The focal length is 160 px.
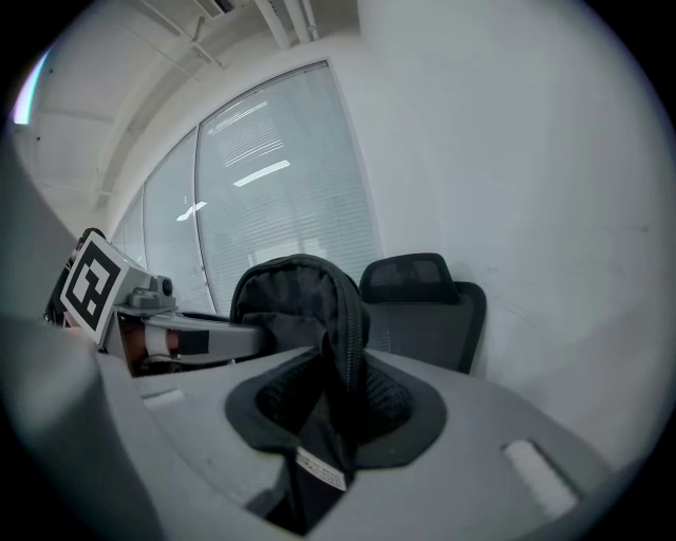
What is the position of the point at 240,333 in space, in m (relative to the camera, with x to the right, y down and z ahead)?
(-0.082, 0.054, 0.116)

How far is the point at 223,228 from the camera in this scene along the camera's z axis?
82.4cm

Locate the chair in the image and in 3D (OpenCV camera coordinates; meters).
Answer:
(423, 308), at (0.305, 0.140, 0.529)

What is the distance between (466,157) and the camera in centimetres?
37.1

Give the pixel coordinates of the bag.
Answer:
(284, 292)

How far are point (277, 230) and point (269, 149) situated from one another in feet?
1.557

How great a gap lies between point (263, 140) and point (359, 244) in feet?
2.699

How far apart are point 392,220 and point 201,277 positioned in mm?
1242

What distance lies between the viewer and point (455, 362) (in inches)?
15.69

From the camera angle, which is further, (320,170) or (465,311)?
(320,170)

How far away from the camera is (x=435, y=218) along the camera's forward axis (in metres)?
0.549

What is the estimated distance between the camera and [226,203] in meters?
0.800

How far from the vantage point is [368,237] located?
71.8 cm

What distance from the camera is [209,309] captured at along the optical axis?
0.936 metres

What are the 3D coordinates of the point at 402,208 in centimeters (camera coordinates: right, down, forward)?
(26.8, -25.3, 61.7)

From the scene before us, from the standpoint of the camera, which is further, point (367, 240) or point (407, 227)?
point (367, 240)

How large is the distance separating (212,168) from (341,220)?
3.142 feet

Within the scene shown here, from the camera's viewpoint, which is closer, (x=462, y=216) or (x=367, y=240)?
(x=462, y=216)

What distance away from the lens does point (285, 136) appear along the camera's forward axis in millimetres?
700
